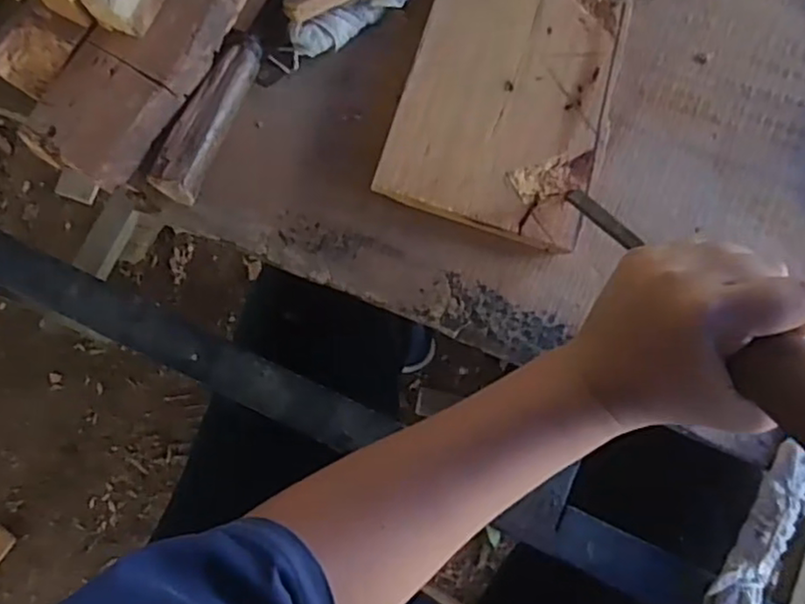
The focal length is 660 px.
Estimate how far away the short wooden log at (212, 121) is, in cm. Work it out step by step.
Endpoints: (247, 36), (167, 198)
Physical size: about 12.0 cm
Size in pixels = sqrt((247 - 167)^2 + (198 - 36)^2) = 181 px
Distance = focal length * physical size / size in pixels = 660 * 12.0 / 181 = 43.8 cm
